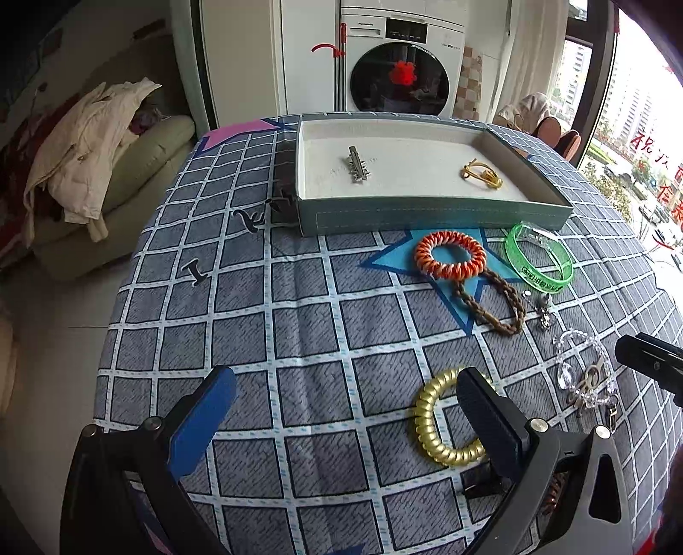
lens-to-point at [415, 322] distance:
6 inches.
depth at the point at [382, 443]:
5 inches.
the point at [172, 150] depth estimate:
25 inches.
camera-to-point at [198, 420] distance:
3 inches.
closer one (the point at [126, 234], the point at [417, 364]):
The point at [417, 364].
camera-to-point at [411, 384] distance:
5 inches.
